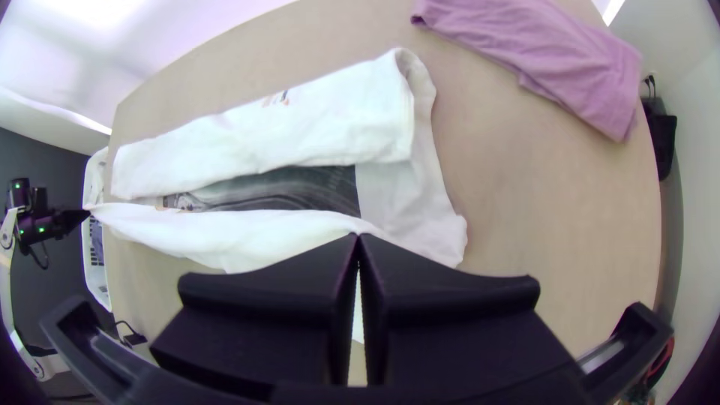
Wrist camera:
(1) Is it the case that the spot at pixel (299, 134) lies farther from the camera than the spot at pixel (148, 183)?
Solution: no
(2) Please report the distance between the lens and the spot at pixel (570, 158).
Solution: 0.207 m
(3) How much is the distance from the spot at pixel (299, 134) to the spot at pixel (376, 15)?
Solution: 0.197 m
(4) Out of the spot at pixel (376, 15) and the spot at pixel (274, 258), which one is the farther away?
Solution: the spot at pixel (376, 15)
